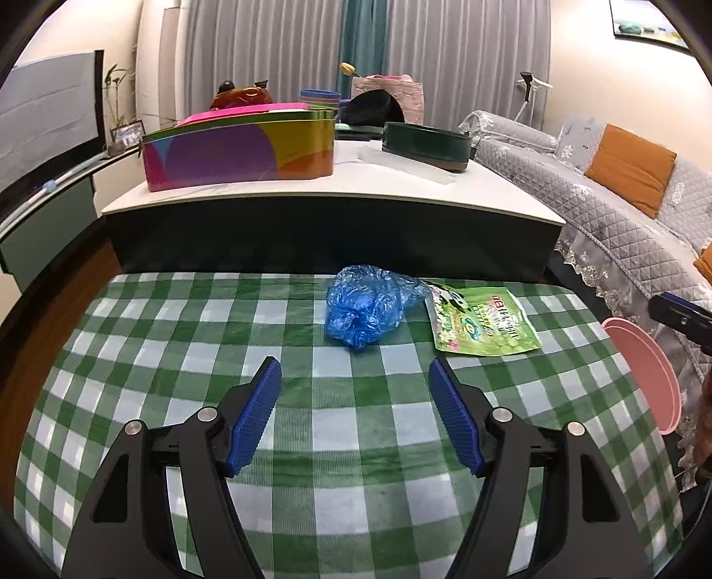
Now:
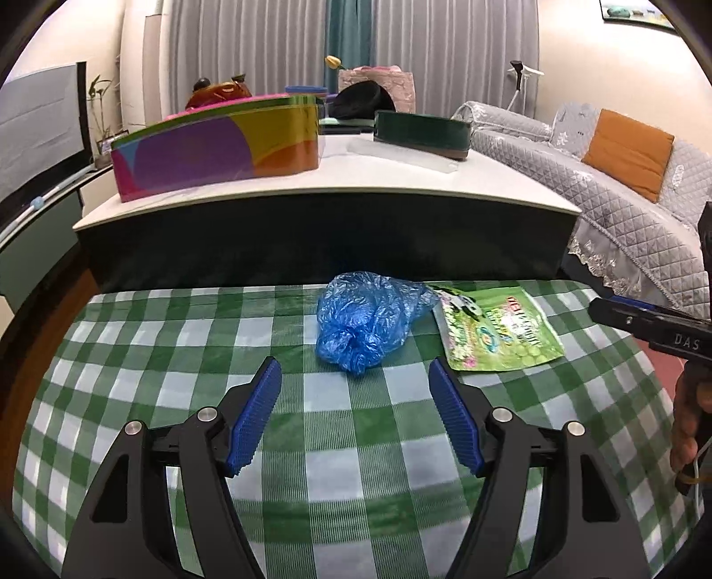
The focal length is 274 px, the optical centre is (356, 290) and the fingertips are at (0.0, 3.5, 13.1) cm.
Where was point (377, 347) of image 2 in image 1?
[375, 326]
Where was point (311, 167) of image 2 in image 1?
[327, 173]
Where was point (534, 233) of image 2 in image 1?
[521, 240]
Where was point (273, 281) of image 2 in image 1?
[285, 270]
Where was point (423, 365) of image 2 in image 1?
[414, 347]
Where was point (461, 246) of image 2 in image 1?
[453, 249]
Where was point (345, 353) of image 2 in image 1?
[348, 331]
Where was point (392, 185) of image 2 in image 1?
[396, 193]
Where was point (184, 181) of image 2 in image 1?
[213, 177]
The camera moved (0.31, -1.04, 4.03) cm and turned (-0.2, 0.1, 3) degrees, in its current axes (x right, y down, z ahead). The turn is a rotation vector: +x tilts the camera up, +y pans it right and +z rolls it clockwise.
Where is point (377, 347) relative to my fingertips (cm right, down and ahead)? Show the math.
Same point in image 1: (375, 326)
Lens distortion: small
With the camera's turn undone = (375, 326) rotated by (0.2, -0.1, -3) degrees = (376, 324)
Shift in y = 324 - 347 = -23 px
Pixels from centre = 324 - 290 = 34 px
Depth = (focal length × move down - pixels from centre × move ahead) / shift = (274 × (-1.04) - 34 × 4.03) / (-23) = (-284.96 - 137.02) / (-23) = -421.98 / (-23) = 18.3 cm
Right of the camera = (x - centre x) × depth / focal length = (377 - 356) × 18.3 / 274 = 1.4 cm
Down from the camera = (y - centre y) × depth / focal length = (347 - 290) × 18.3 / 274 = 3.8 cm
From the fingertips = (right, down, depth) - fingertips = (1.4, 3.8, 18.3) - (0.0, 3.5, 13.1) = (1.4, 0.3, 5.2) cm
Would closing now pinch that exact spot? no
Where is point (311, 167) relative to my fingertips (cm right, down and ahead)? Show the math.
Same point in image 1: (327, 173)
Lens distortion: small
With the camera's turn undone = (327, 173) rotated by (0.2, -0.1, -3) degrees = (320, 174)
Shift in x = 320 - 311 = 9 px, too small to triangulate
Estimated depth ≈ 24.1 cm
Right of the camera ≈ -4.3 cm
Down from the camera ≈ -11.7 cm
From the fingertips = (right, down, depth) - fingertips = (-4.3, -11.7, 24.1) - (0.0, 3.5, 13.1) = (-4.3, -15.2, 11.0) cm
Would closing now pinch that exact spot? no
